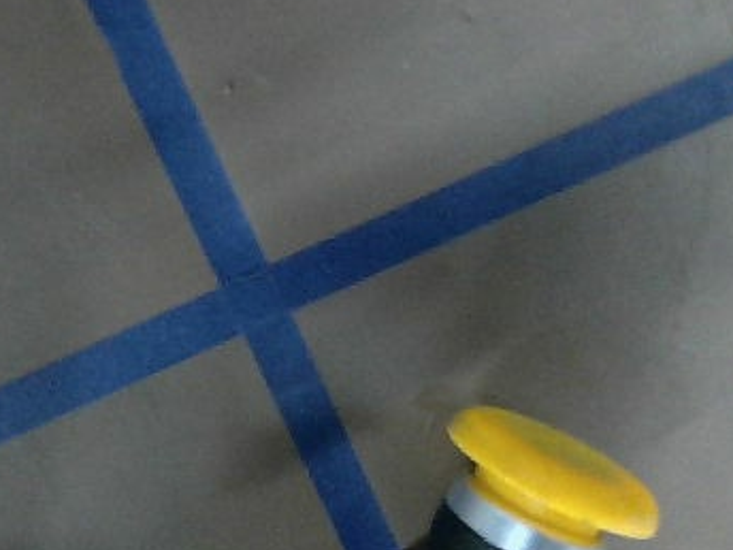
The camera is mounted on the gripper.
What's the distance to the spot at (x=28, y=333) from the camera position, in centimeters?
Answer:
~18.0 centimeters
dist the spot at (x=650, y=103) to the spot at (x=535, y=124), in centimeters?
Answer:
~2.3 centimeters
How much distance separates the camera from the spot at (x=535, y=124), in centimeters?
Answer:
~19.1 centimeters
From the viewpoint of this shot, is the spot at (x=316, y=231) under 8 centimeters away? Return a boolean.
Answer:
false
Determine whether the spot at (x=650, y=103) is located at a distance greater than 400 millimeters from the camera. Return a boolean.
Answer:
false
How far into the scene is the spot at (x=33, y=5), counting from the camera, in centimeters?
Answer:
~17.4 centimeters
